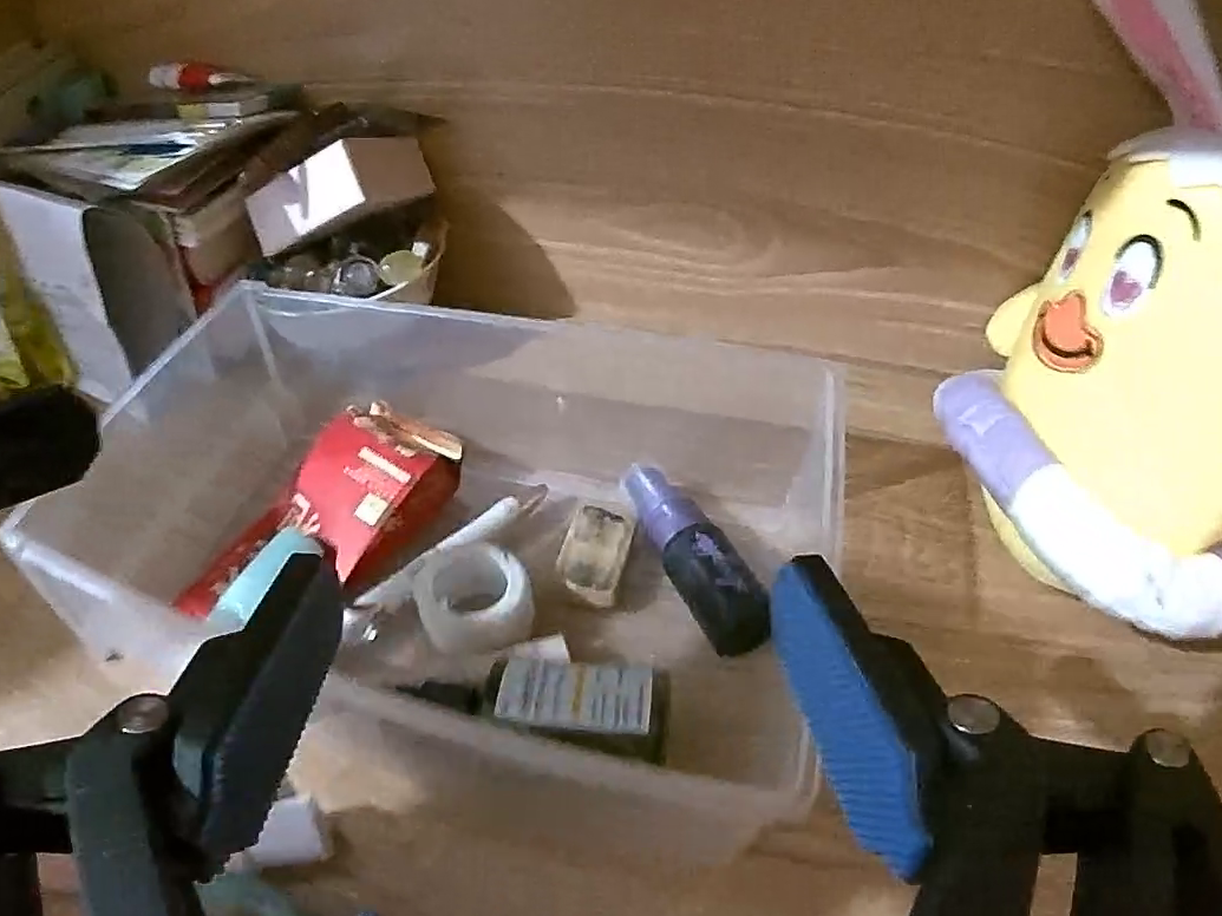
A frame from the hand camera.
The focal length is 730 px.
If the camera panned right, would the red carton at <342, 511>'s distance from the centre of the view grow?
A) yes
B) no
A

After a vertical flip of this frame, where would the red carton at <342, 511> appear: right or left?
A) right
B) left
B

